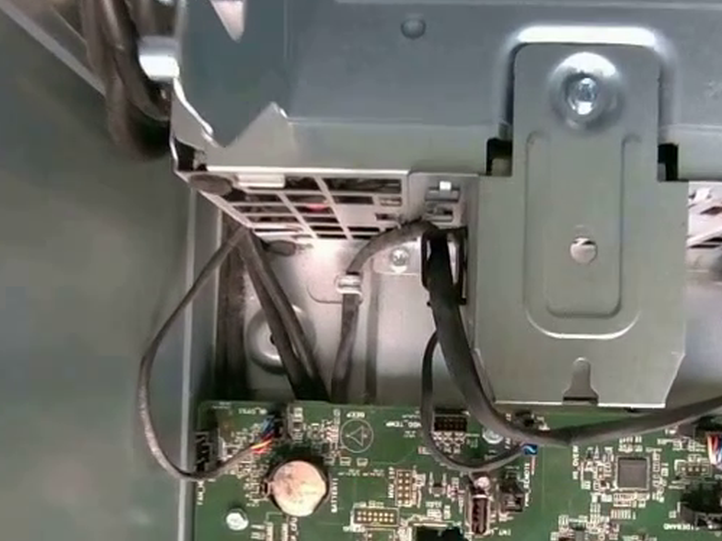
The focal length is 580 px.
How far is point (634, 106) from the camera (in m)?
0.133
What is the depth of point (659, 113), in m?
0.134
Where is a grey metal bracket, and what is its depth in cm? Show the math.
Pixel: (578, 256)
Opposite edges: (574, 398), (582, 47)
Apparent span = √((582 − 574)² + (398 − 47)²) = 351 px
True span ≈ 8.2 cm
Depth = focal length × true span / apparent span = 580 × 8.2 / 351 = 13.5 cm
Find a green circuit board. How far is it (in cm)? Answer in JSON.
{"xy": [591, 524], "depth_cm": 21.5}
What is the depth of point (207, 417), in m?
0.217
